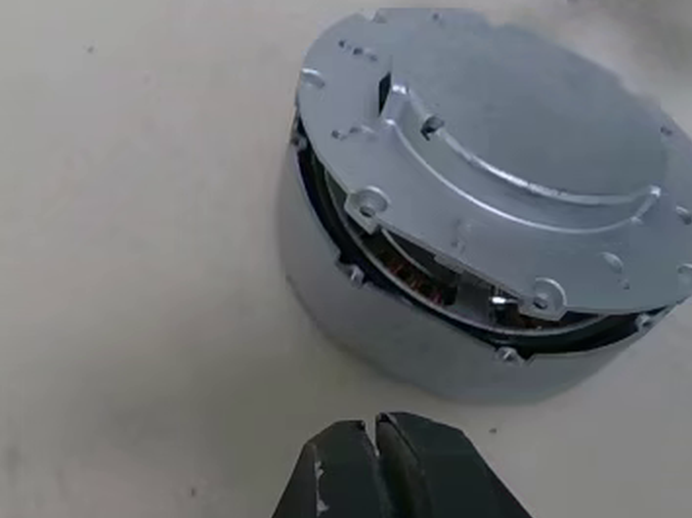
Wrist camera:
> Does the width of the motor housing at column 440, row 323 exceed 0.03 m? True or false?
True.
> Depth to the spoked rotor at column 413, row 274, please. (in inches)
About 5.5 in.
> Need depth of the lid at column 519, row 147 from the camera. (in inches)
About 5.4 in.
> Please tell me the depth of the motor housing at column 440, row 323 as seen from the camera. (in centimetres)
About 14.3 cm.
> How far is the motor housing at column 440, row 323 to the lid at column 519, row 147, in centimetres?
About 3.4 cm.
